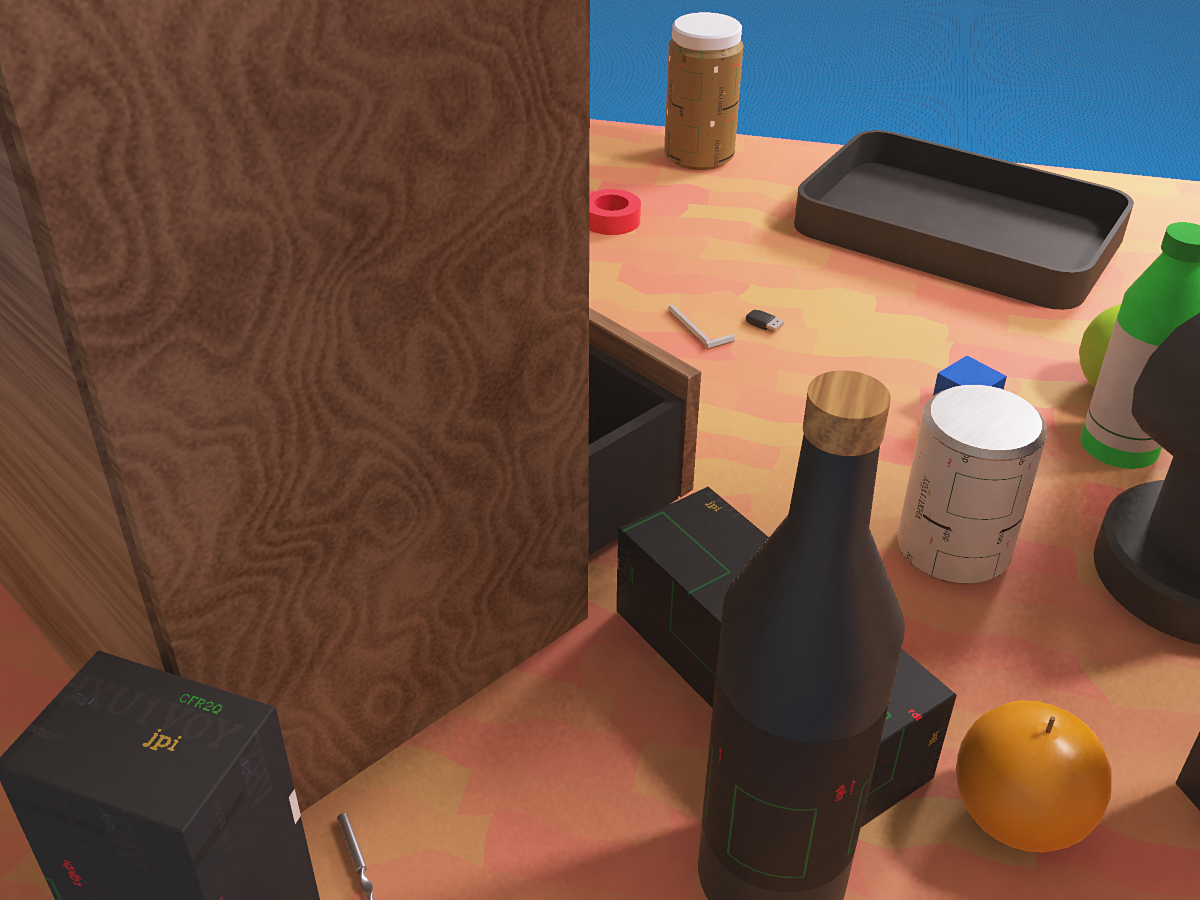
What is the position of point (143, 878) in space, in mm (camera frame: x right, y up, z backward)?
(-185, -173, -512)

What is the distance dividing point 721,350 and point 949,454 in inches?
11.76

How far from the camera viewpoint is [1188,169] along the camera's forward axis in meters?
3.033

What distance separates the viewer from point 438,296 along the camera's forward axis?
1.859 ft

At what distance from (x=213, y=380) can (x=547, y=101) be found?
190 mm

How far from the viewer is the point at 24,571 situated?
72.2 centimetres

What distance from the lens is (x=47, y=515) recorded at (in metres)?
0.609

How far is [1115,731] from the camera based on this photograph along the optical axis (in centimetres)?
72.0

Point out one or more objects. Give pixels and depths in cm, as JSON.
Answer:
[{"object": "plug", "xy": [764, 320], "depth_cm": 104.0}, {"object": "tray", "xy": [968, 214], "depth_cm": 119.7}]

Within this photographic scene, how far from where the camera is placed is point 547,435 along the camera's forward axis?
67.0 cm

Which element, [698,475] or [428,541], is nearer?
[428,541]

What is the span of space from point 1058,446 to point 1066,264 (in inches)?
10.63

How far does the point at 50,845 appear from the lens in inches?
20.68

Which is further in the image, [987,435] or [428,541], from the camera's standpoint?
[987,435]

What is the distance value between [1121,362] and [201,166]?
2.129ft

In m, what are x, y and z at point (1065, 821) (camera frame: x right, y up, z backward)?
(0.227, -0.181, -0.617)

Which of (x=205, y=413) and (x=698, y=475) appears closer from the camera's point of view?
(x=205, y=413)

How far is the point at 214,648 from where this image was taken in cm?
57.1
